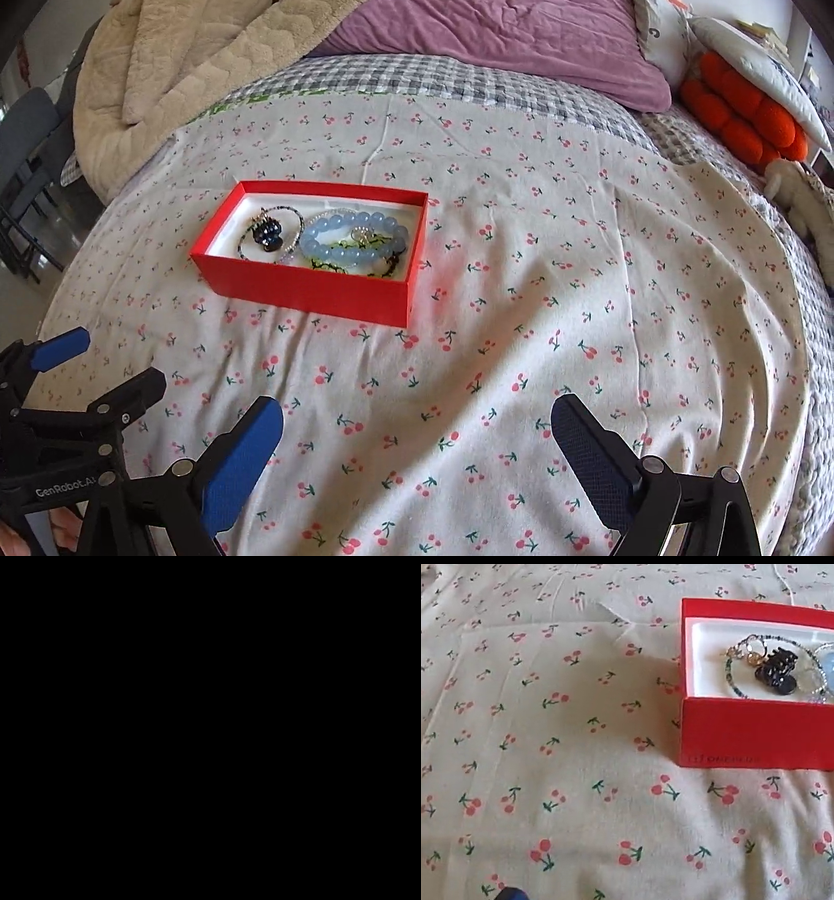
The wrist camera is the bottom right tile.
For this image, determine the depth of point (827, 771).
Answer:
207 millimetres.
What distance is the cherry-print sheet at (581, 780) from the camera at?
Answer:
211 millimetres.
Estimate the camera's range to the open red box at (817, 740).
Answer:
184 millimetres.
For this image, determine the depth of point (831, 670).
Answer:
201 millimetres.
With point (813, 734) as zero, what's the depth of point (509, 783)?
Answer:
39 millimetres.
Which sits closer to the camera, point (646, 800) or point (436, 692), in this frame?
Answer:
Point (646, 800).
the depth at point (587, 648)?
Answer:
281 millimetres.
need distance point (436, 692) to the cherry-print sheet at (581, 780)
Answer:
167 millimetres.
